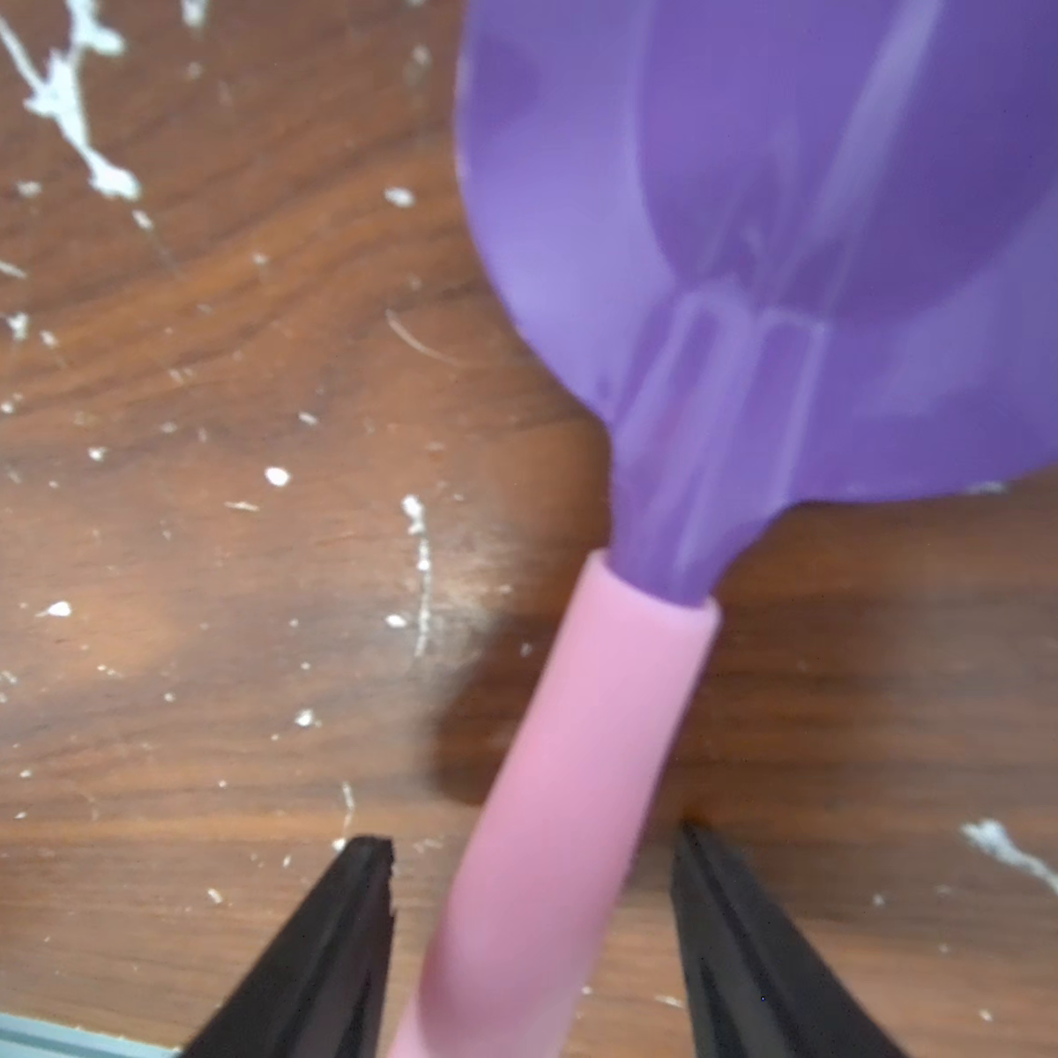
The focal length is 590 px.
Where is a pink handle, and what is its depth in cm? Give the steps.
Pixel: (541, 875)
Edges: (487, 802), (632, 856)
Size in the image = sqrt((632 - 487)**2 + (856 - 802)**2) = 155 px
Actual size ~ 2.1 cm
Depth = focal length * actual size / size in the image = 590 * 2.1 / 155 = 8.0 cm
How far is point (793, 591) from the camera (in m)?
0.081
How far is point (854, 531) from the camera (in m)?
0.076
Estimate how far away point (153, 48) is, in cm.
8.7
